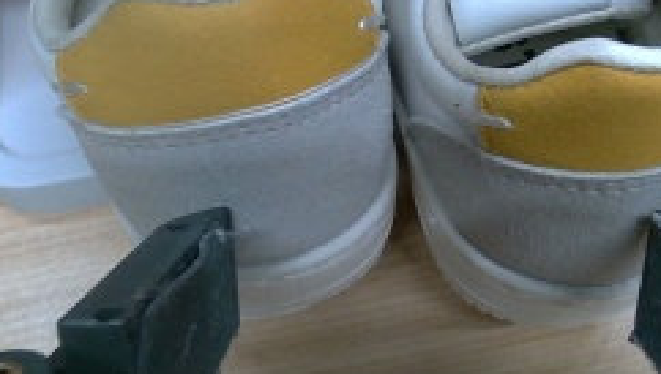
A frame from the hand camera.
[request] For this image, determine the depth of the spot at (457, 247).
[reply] Estimated at 0.118 m.
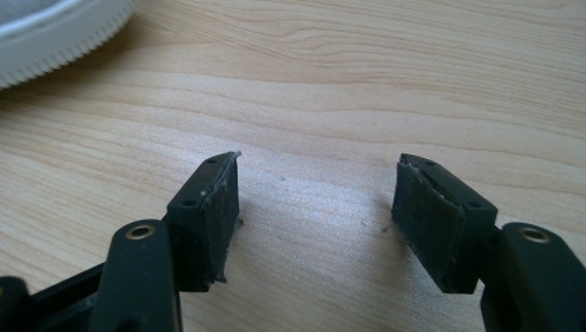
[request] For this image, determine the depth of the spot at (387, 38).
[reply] Estimated at 0.154 m.
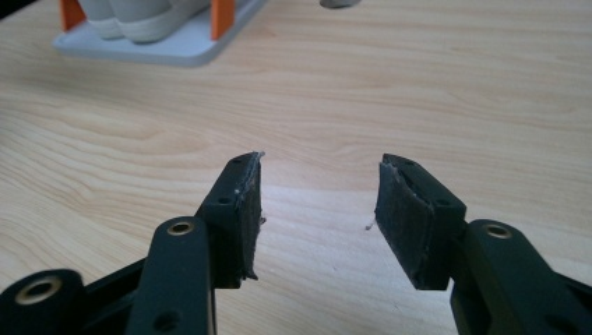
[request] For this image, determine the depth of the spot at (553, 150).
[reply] Estimated at 0.182 m.
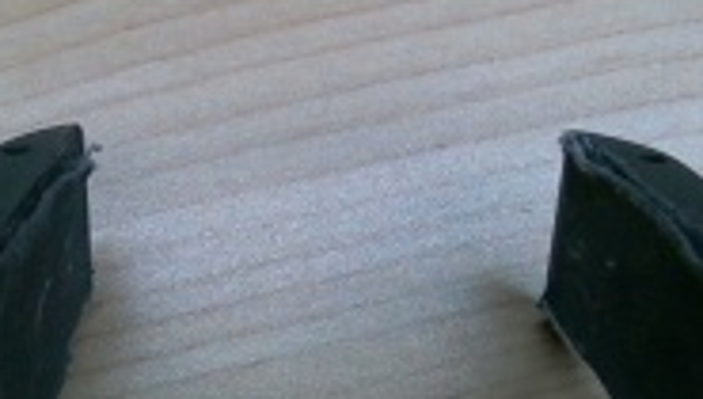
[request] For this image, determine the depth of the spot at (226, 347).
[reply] Estimated at 0.105 m.
